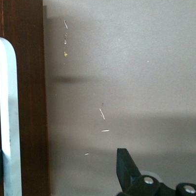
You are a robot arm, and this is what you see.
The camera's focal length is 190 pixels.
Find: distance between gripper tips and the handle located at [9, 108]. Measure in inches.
About 2.5 inches
